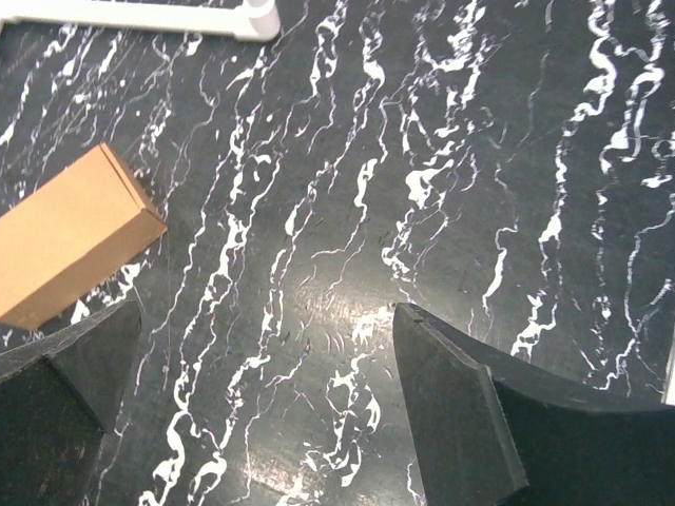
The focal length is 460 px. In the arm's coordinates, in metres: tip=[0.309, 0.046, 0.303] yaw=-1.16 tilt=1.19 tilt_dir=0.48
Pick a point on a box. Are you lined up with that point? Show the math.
Box: pixel (60, 237)
Going straight down, the gripper lands at: (331, 370)
Gap right in the image ~ -0.251 m
Gap up in the image ~ 0.127 m
Image right, in the arm's axes = (cos(yaw), sin(yaw)) = (cos(-1.16), sin(-1.16)) = (0.399, -0.917)
Image up, in the arm's axes = (-sin(yaw), cos(yaw)) = (0.917, 0.399)
Move = gap right * image right + gap up * image up = -0.251 * (0.399, -0.917) + 0.127 * (0.917, 0.399) = (0.016, 0.281) m
Goal = tip + move = (0.309, 0.046) + (0.016, 0.281) = (0.325, 0.327) m
Distance to move = sqrt(0.016**2 + 0.281**2) = 0.281 m
Lined up (within 0.02 m)? 0.281 >= 0.02, so no
